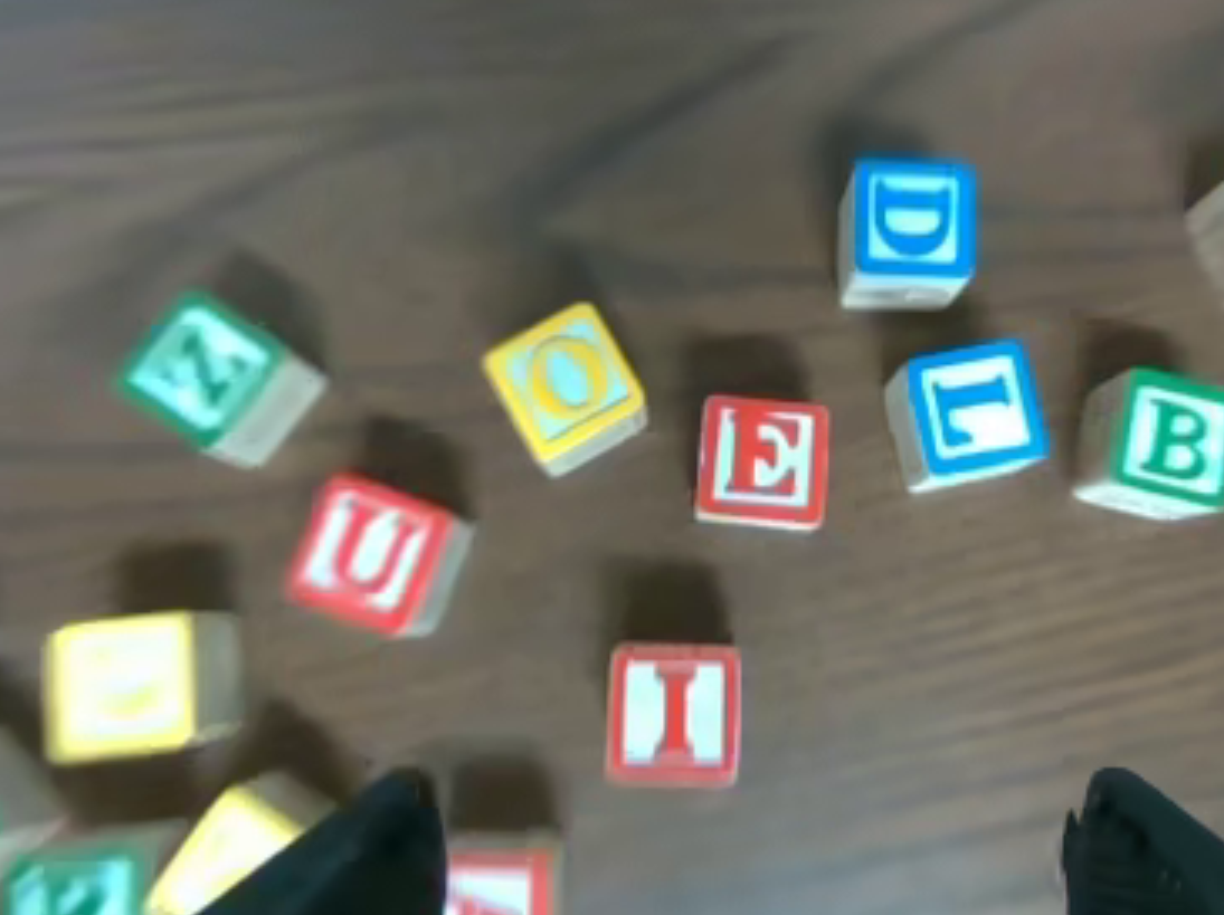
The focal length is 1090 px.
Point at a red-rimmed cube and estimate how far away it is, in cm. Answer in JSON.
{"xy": [669, 682], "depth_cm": 24.6}
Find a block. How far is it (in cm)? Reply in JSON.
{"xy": [558, 367], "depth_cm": 26.0}
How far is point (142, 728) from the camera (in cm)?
24.1
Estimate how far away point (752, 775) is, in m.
0.277
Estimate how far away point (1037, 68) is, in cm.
30.9
